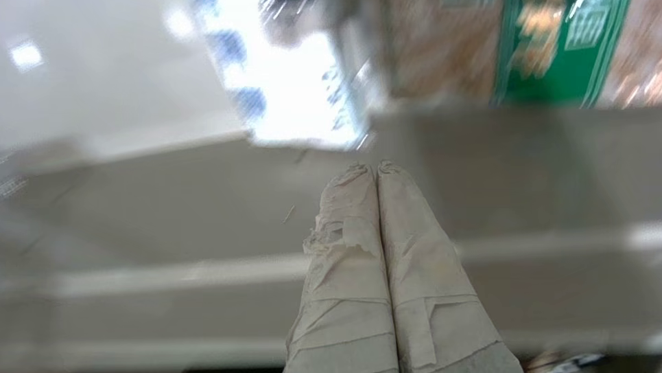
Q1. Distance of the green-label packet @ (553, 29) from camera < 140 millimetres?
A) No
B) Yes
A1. A

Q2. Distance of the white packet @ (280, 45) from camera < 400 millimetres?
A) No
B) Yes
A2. B

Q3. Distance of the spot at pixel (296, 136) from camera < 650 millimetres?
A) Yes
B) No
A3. A

